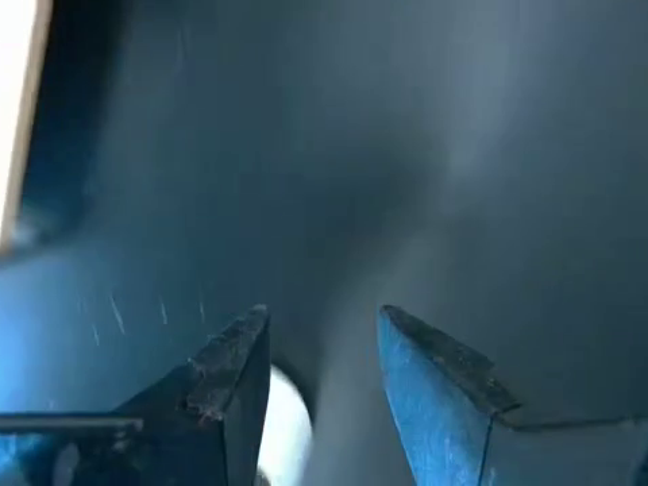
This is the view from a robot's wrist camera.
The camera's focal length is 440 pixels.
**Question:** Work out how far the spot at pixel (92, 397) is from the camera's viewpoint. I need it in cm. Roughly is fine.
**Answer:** approx. 33cm

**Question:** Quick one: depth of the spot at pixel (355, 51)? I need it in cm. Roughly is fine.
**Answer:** approx. 26cm

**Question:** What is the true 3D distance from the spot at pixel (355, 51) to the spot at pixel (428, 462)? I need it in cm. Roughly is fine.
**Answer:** approx. 23cm

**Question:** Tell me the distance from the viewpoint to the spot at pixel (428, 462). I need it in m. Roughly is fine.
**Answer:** approx. 0.08m

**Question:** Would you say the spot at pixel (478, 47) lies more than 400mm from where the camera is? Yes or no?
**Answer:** no

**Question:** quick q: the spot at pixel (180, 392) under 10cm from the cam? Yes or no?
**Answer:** yes

